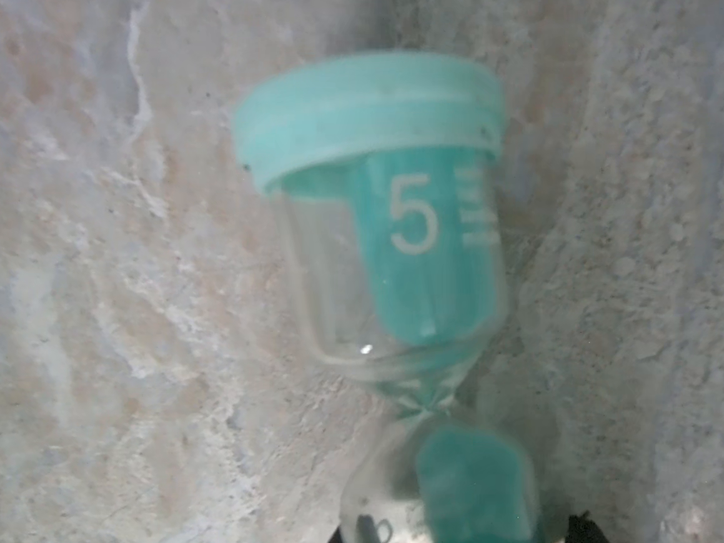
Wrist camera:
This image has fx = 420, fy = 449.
Distance from camera to the surface at column 530, row 99: does it exceed 8in? Answer yes or no.
no
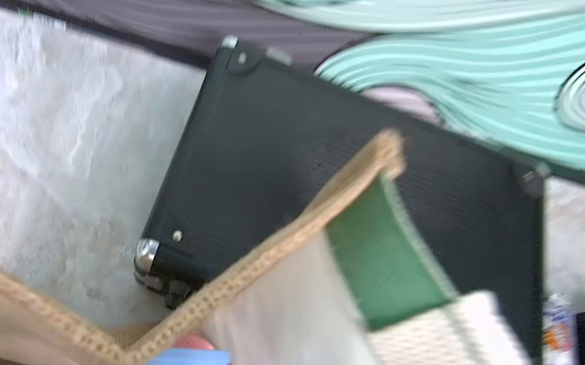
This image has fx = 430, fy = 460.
Distance from camera to the surface at column 247, row 224: does it exceed 20in? Answer yes or no.
no
